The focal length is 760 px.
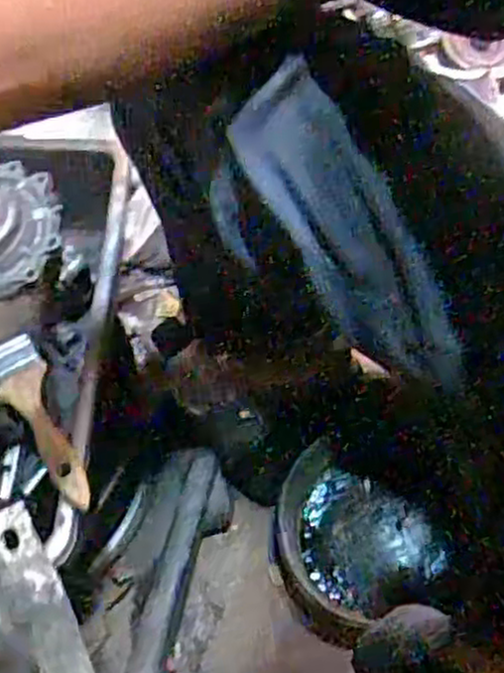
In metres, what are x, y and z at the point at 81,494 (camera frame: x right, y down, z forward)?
(-0.119, 0.111, 0.537)

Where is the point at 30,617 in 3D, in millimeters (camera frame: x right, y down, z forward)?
(-106, 134, 366)

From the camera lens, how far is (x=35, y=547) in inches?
14.51

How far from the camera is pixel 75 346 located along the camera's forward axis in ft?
2.371

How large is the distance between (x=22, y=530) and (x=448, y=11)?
33.6 cm

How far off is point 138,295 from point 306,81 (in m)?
0.578

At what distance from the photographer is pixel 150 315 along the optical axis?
933 millimetres

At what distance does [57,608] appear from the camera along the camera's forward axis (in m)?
0.362

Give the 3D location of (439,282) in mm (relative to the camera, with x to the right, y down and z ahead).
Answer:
(123, -36, 492)

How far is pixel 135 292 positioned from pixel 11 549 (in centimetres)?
59.4

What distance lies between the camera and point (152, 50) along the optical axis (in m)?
0.297

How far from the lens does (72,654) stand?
352mm

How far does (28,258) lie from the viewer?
0.616 metres

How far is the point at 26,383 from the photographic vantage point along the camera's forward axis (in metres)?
0.576

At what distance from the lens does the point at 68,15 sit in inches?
10.20
